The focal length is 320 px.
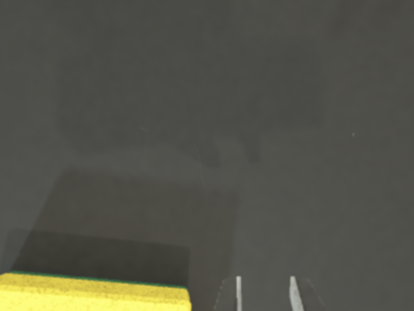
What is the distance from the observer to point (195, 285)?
19.1 cm

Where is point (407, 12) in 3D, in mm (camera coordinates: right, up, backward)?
(157, 111, -242)

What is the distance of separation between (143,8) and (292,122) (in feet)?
0.41

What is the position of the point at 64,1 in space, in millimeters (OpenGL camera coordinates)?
(-90, 98, -212)

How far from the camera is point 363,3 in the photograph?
0.24 m

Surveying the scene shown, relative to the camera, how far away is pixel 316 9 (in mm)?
233

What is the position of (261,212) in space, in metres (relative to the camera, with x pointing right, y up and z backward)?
(0.035, -0.036, -0.203)

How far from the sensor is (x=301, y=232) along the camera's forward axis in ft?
0.67

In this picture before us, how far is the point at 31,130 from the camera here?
196mm

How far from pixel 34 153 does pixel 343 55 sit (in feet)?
0.71

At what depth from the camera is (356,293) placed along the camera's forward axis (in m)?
0.20

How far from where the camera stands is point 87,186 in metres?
0.19

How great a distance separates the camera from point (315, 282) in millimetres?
199

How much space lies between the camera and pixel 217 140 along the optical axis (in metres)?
0.21

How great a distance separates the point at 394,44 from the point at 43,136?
0.830 ft
